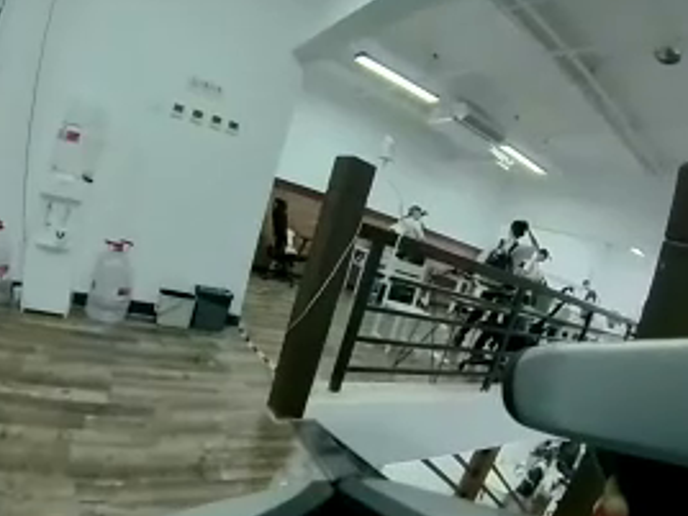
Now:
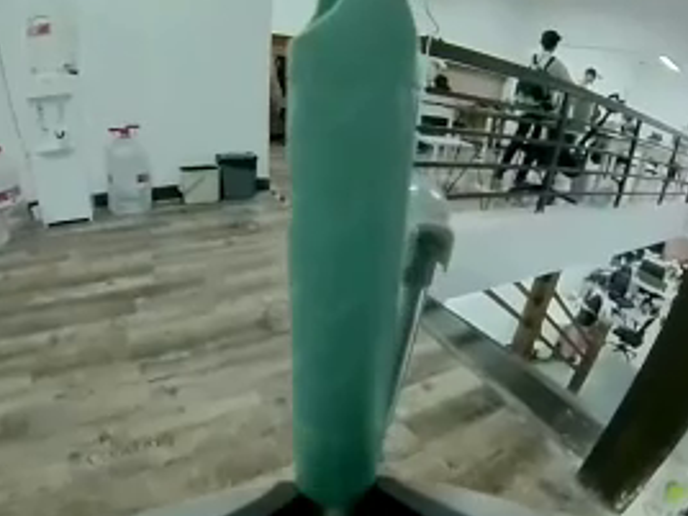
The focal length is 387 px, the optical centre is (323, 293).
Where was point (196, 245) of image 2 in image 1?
[155, 371]
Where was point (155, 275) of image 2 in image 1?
[109, 394]
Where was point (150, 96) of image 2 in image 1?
[149, 221]
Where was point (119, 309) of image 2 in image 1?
[68, 421]
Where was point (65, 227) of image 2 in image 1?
[39, 317]
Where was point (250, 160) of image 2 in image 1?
[226, 297]
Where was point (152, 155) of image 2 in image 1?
[137, 273]
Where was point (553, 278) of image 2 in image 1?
[492, 452]
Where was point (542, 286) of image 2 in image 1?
[481, 459]
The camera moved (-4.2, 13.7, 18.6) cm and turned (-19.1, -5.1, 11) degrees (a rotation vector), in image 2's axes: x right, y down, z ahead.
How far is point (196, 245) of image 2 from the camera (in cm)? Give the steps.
Same point in image 1: (155, 371)
Lens distortion: too large to triangulate
Depth ≈ 192.4 cm
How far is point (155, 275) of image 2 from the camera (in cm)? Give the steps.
Same point in image 1: (109, 394)
Lens distortion: too large to triangulate
Depth ≈ 160.9 cm
